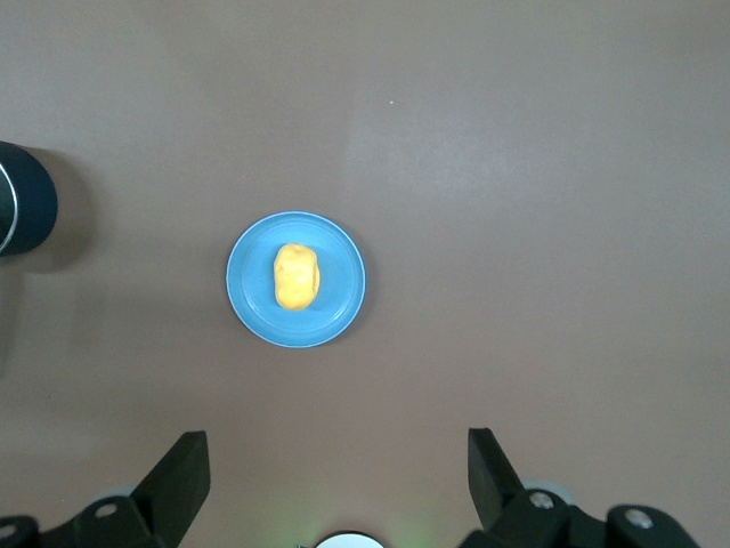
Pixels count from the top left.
**Claim one: the yellow potato is longer than the blue plate at pixel x=313, y=325. Claim two: the yellow potato is shorter than the blue plate at pixel x=313, y=325. Which one can be rejected, claim one or claim two?
A) claim two B) claim one**
B

**Photographed from the same distance, which would take up more pixels in the image, the yellow potato or the blue plate at pixel x=313, y=325?
A) the blue plate B) the yellow potato**
A

